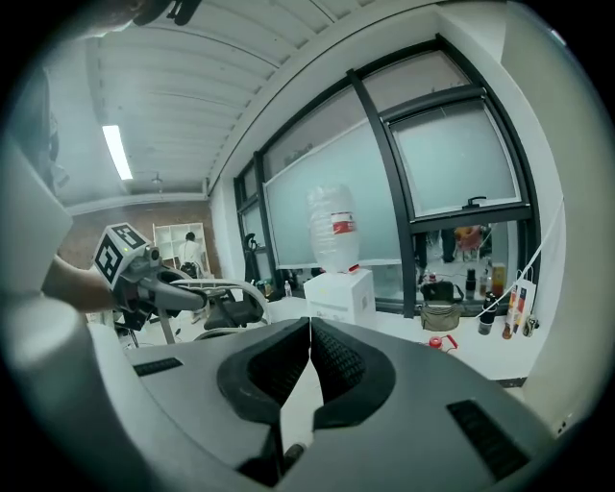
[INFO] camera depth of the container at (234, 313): 1.25 metres.
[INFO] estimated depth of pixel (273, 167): 1.96 metres.
